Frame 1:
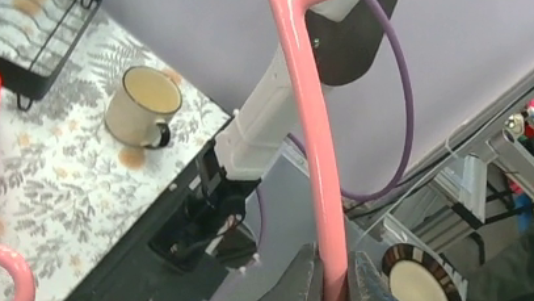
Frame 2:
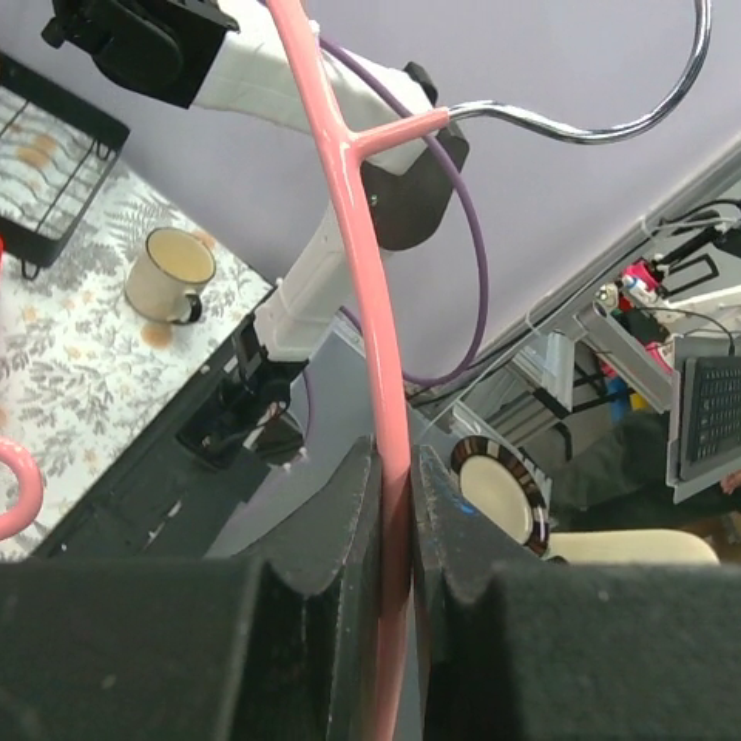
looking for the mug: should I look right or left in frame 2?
left
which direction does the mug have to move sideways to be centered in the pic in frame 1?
right
